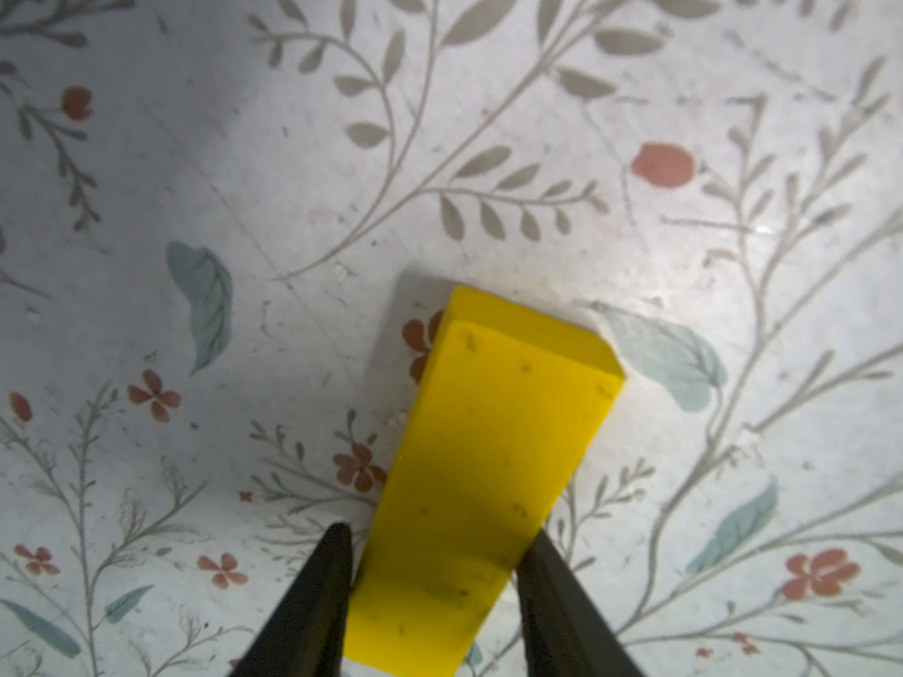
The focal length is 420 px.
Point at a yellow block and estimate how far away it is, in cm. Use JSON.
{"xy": [520, 379], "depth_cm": 6.7}
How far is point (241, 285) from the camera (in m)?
0.082
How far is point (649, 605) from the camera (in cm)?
10.1
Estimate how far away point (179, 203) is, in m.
0.077
